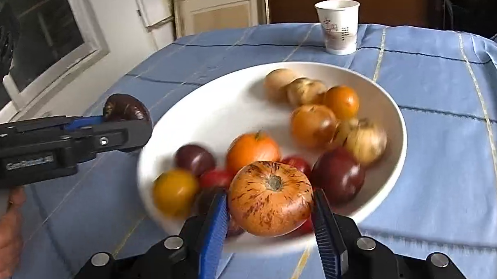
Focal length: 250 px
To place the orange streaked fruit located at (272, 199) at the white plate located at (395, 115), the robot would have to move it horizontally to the right in the image.
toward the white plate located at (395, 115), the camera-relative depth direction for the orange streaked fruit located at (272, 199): farther
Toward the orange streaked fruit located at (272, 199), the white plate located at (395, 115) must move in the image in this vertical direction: down.
